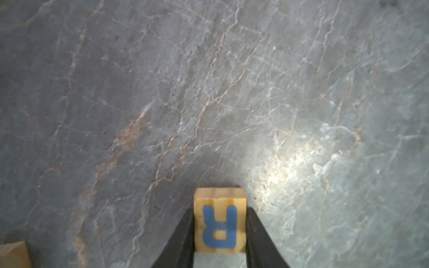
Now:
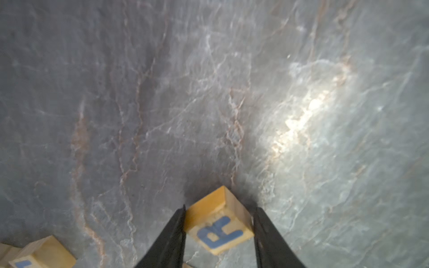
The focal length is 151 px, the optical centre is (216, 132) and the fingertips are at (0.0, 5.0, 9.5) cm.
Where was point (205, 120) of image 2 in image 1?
[251, 148]
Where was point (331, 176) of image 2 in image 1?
[341, 222]
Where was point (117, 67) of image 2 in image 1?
[194, 87]
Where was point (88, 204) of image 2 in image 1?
[97, 208]
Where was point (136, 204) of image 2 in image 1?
[154, 217]
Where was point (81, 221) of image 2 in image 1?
[75, 228]
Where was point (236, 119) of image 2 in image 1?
[276, 154]
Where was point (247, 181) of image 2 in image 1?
[272, 212]
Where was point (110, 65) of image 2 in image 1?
[188, 84]
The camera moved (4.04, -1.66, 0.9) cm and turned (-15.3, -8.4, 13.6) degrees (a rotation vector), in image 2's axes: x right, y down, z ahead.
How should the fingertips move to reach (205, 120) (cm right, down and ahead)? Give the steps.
Match in image 1: (251, 148)
Lens distortion: small
Without the rotation = (251, 148) rotated by (15.3, 8.4, -13.6) degrees = (274, 95)
Shift in x = 274 - 205 = 69 px
Pixels from centre = 274 - 216 = 58 px
Depth = (focal length * move right - pixels from centre * move ahead) / shift = (151 * 4.04 - 58 * 0.9) / 69 = (610.04 - 52.2) / 69 = 557.84 / 69 = 8.1 cm
Right of the camera = (x - centre x) * depth / focal length = (205 - 216) * 8.1 / 151 = -0.6 cm
Down from the camera = (y - centre y) * depth / focal length = (120 - 132) * 8.1 / 151 = -0.6 cm
From the fingertips = (right, down, depth) - fingertips = (-0.6, -0.6, 8.1) - (0.0, 5.0, 9.5) = (-0.6, -5.6, -1.4) cm
Between the fingers? no
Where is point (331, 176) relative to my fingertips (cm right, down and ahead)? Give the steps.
Match in image 1: (341, 222)
Lens distortion: small
Without the rotation = (341, 222) rotated by (15.3, 8.4, -13.6) degrees = (383, 149)
Shift in x = 383 - 331 = 52 px
Pixels from centre = 383 - 216 = 167 px
Depth = (focal length * move right - pixels from centre * move ahead) / shift = (151 * 4.04 - 167 * 0.9) / 52 = (610.04 - 150.3) / 52 = 459.74 / 52 = 8.8 cm
Right of the camera = (x - centre x) * depth / focal length = (331 - 216) * 8.8 / 151 = 6.7 cm
Down from the camera = (y - centre y) * depth / focal length = (176 - 132) * 8.8 / 151 = 2.6 cm
From the fingertips = (right, down, depth) - fingertips = (6.7, 2.6, 8.8) - (0.0, 5.0, 9.5) = (6.7, -2.4, -0.7) cm
Between the fingers? no
